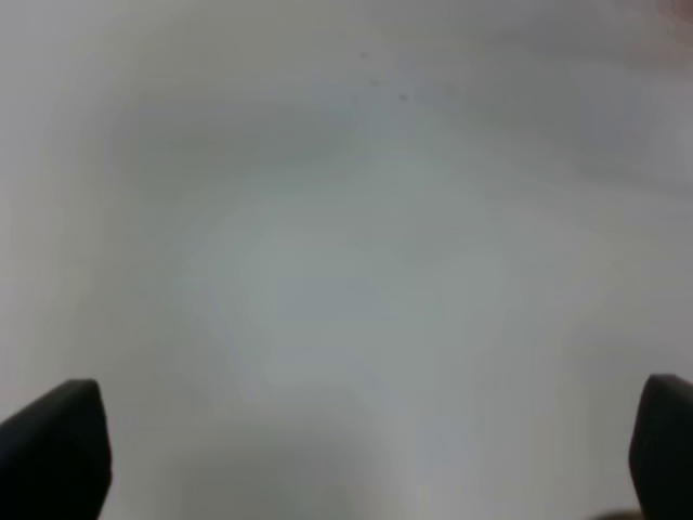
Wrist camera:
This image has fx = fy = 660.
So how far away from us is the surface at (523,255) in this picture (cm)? Roughly 40.3 cm.
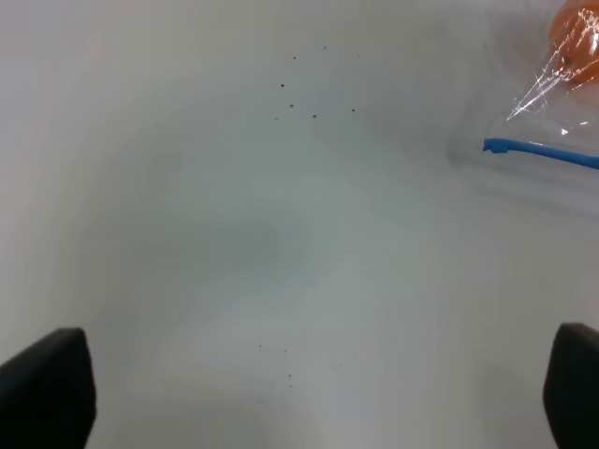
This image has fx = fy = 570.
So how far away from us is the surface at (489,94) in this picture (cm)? Roughly 47.3 cm.
